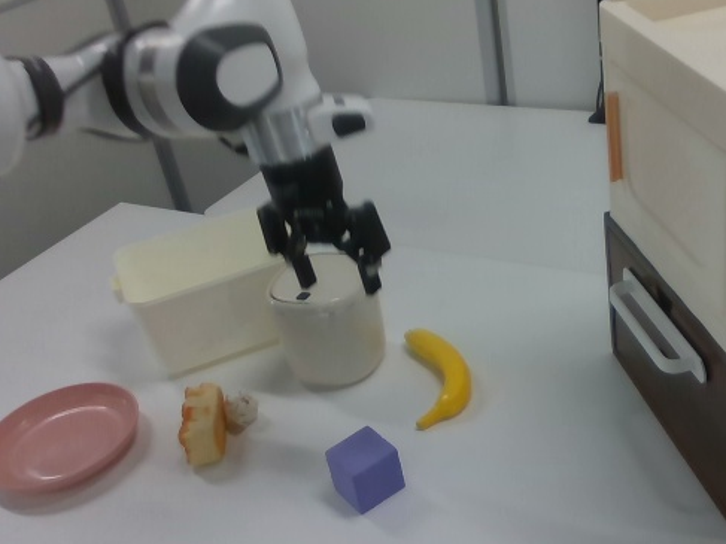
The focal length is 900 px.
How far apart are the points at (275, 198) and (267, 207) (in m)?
0.06
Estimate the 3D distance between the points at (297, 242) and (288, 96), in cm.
17.2
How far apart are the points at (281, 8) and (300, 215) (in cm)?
21.3
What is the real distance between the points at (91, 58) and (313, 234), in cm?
26.9
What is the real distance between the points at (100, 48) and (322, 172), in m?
0.23
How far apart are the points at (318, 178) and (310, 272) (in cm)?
14.9
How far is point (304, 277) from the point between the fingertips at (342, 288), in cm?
4.6
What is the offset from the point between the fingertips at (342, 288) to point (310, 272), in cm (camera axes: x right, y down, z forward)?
-3.8, -1.9, 2.0
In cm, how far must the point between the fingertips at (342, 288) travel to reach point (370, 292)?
5.0
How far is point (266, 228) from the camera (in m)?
0.98
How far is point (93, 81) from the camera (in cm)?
78.9
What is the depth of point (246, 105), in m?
0.78
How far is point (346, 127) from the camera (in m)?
0.88
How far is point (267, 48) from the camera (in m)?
0.80
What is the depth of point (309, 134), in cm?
87.0
